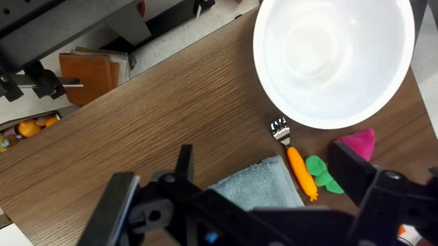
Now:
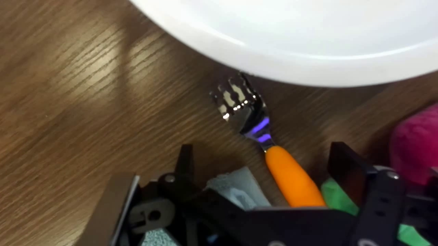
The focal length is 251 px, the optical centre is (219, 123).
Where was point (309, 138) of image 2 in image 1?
[304, 144]
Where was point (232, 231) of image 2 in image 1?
on the gripper
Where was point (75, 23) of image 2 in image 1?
[217, 87]
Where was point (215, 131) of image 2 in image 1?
[266, 138]
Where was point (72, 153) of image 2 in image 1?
[202, 144]
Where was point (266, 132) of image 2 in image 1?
[288, 140]
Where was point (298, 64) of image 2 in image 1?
[313, 120]
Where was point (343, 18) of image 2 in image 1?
[324, 102]
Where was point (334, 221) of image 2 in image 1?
on the gripper
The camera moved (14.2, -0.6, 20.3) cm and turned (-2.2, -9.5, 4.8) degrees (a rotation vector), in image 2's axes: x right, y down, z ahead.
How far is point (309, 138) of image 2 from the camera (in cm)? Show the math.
Match in image 1: (304, 144)
Lens distortion: small
Without the rotation = (304, 144) rotated by (2.2, 9.5, -4.8) degrees = (355, 126)
Shift in x = 355 - 309 = 46 px
Pixels from centre = 355 - 219 = 136 px
Depth = (focal length · move right - pixels from centre · move ahead) / shift = (251 · 14.2 - 136 · 20.3) / 46 = (3564.2 - 2760.8) / 46 = 803.4 / 46 = 17.5 cm
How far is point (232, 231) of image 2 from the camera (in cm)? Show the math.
Match in image 1: it moves with the camera, so can't triangulate
Depth ≈ 7.6 cm
